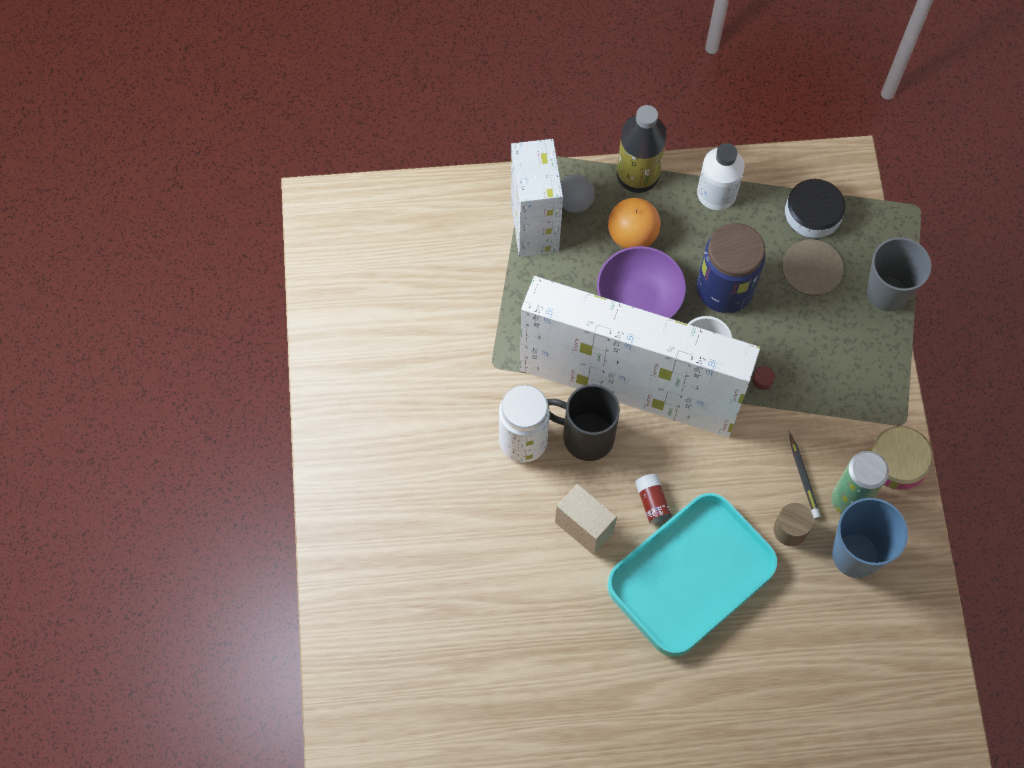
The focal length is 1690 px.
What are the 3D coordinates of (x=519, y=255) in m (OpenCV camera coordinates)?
(0.011, -0.188, 2.478)

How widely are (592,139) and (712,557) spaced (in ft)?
4.587

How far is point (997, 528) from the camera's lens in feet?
10.456

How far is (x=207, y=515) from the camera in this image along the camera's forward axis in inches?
125.42

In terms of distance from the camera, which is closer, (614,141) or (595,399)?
(595,399)

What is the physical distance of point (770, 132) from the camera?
137.86 inches

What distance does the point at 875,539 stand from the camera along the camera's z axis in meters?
2.310

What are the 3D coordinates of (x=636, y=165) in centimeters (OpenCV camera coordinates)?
(18.1, -31.7, 245.0)

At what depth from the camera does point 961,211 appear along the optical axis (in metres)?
3.436

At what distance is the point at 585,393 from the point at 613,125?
131.7 centimetres

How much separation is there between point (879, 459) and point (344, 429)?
29.04 inches

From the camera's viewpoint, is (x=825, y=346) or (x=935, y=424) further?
(x=935, y=424)

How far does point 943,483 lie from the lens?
3220 millimetres

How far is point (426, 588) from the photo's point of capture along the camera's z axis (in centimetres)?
229.7

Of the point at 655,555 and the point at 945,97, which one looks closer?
the point at 655,555

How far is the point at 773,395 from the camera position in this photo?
240.5 cm

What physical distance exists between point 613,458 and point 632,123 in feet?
1.566

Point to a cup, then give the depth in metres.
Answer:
(868,537), 2.321 metres

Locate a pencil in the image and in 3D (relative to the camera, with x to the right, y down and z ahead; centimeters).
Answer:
(804, 478), at (40.7, 13.1, 234.9)
